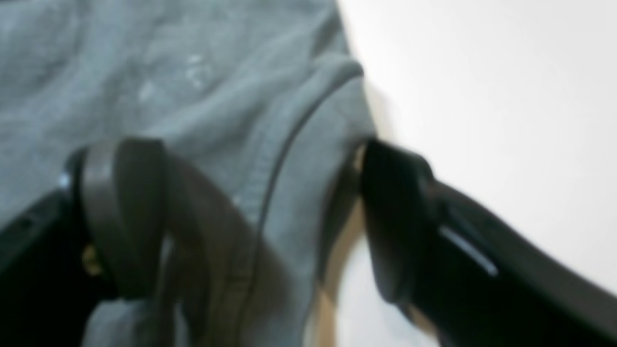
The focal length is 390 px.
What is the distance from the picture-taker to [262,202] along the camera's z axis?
102 millimetres

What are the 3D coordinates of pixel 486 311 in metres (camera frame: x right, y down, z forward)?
(0.030, 0.023, 0.068)

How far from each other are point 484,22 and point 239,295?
11.6cm

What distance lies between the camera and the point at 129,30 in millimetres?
126

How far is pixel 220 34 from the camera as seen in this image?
0.123 m

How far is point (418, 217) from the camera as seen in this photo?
0.256 feet

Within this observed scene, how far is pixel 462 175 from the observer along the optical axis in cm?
12.2

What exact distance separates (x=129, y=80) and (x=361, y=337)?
0.348 ft

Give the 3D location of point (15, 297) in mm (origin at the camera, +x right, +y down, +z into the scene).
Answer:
(-48, 20, 57)

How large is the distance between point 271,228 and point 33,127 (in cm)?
8.8

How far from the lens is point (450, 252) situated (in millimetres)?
74

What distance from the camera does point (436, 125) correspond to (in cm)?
12.7

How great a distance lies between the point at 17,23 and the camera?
0.424ft

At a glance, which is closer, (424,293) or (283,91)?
(424,293)

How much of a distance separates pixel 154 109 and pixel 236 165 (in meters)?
0.035

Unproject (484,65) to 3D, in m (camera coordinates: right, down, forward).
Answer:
(0.055, -0.034, 0.131)

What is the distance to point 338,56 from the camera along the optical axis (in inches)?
4.79

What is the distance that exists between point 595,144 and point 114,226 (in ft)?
0.429

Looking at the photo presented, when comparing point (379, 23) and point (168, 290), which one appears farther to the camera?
point (379, 23)

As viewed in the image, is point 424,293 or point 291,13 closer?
point 424,293

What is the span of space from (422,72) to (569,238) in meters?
0.064
